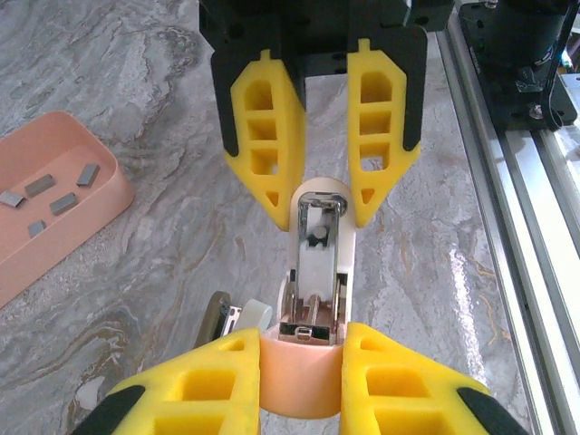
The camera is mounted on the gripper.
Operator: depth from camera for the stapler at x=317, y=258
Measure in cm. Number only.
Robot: 13.1
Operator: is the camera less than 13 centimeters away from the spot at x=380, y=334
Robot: yes
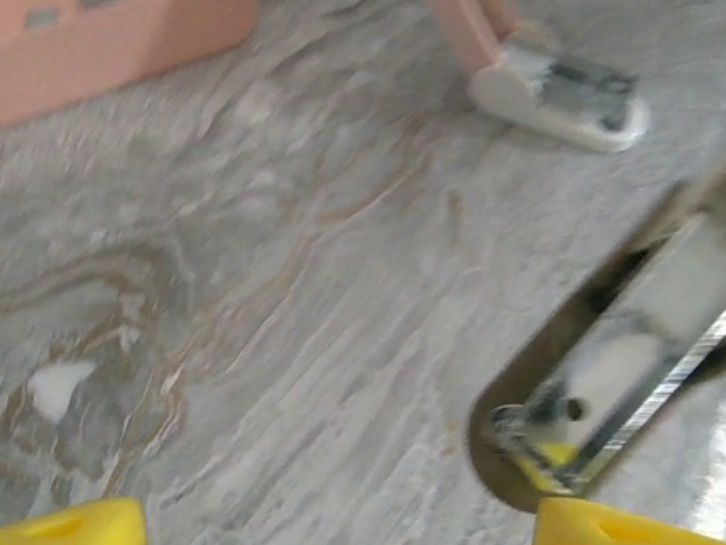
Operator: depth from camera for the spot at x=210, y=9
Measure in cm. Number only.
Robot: 25.3
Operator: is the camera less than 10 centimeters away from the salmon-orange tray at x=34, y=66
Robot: no
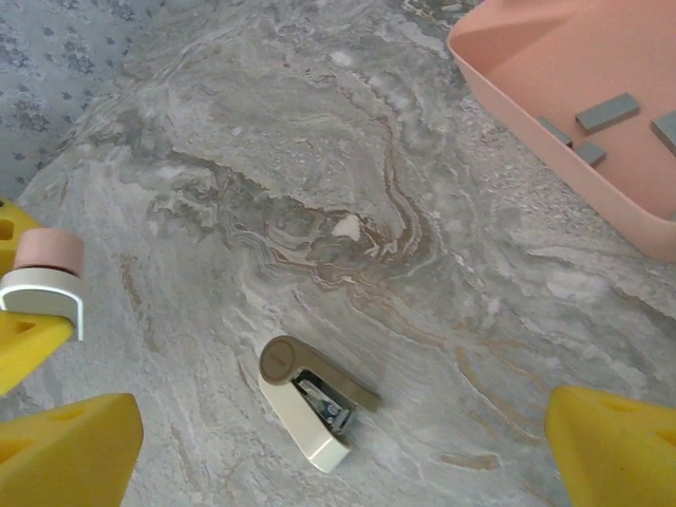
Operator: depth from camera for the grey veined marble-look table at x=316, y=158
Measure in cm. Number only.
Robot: 31.3
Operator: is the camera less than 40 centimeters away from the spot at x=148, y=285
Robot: yes
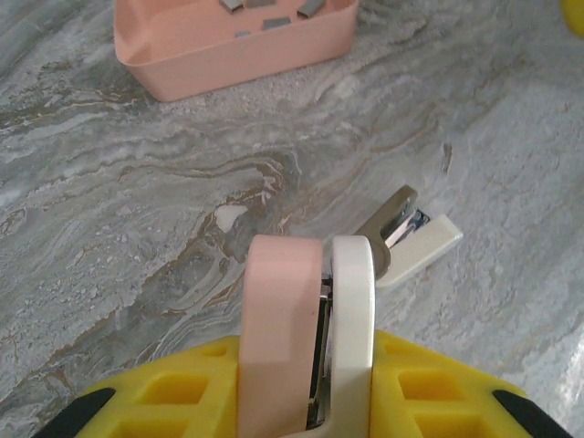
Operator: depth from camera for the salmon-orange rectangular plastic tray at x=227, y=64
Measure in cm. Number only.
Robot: 26.2
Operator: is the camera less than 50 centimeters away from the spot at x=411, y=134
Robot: yes
